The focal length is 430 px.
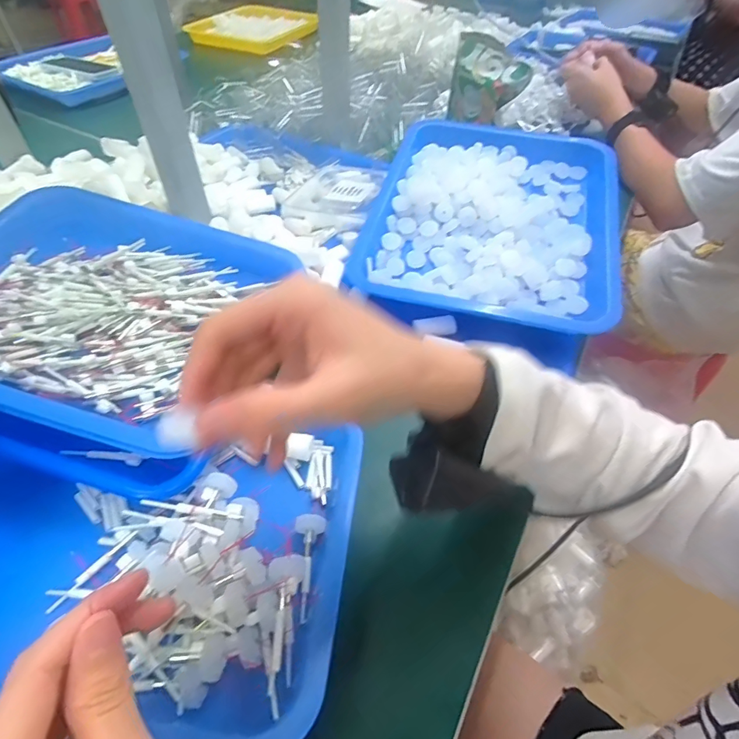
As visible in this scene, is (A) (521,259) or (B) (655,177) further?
(B) (655,177)

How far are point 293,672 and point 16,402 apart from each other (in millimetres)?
257

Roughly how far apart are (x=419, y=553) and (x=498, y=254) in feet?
1.00

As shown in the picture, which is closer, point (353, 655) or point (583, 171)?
point (353, 655)

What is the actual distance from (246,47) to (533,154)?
2.980ft

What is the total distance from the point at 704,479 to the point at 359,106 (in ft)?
2.34

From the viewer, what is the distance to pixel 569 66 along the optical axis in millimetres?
753

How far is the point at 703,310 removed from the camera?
827 millimetres

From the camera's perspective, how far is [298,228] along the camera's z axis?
53.4 centimetres

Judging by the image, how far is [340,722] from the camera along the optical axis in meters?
0.24

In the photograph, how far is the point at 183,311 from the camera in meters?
0.36

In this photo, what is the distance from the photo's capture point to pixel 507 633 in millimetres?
625

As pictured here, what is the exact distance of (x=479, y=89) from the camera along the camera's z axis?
1.913 feet

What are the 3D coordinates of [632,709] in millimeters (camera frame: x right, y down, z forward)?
(488, 632, 802)

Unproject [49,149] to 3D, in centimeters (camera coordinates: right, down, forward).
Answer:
(-57.4, -39.5, 77.4)

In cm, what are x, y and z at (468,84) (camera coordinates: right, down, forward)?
(13.8, -39.7, 60.1)

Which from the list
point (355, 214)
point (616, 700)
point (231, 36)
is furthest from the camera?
point (231, 36)

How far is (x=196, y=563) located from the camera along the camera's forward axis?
9.70 inches

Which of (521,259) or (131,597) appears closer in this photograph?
(131,597)

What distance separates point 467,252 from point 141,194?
376 mm

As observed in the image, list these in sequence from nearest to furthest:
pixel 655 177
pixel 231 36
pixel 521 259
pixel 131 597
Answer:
pixel 131 597
pixel 521 259
pixel 655 177
pixel 231 36

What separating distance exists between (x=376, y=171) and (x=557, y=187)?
24.0 centimetres

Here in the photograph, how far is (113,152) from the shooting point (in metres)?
0.54
